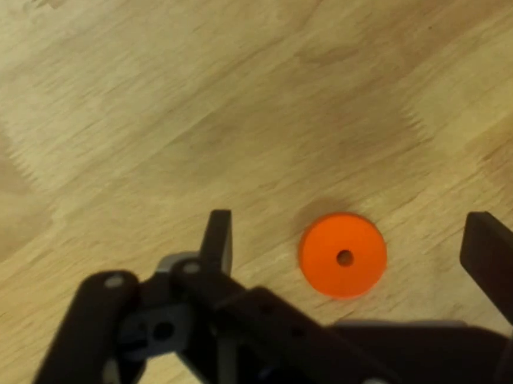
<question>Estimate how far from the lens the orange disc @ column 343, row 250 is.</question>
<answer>185 millimetres</answer>
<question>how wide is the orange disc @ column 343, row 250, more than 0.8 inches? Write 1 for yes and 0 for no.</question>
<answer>1</answer>
